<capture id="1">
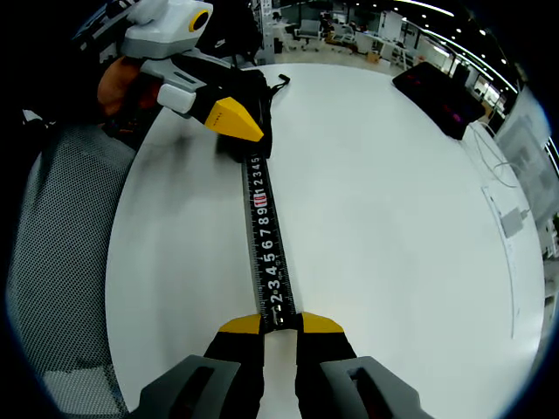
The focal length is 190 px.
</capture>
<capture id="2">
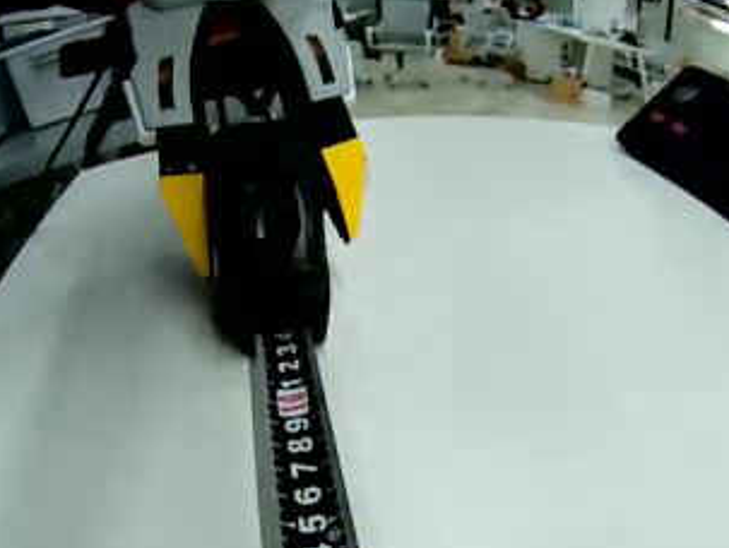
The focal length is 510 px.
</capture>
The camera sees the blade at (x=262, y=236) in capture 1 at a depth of 0.130 m.
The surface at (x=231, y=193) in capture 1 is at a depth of 0.173 m.
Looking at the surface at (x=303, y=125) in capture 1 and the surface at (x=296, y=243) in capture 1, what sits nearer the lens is the surface at (x=296, y=243) in capture 1.
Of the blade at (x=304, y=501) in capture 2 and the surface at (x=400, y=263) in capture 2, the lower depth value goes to the blade at (x=304, y=501) in capture 2.
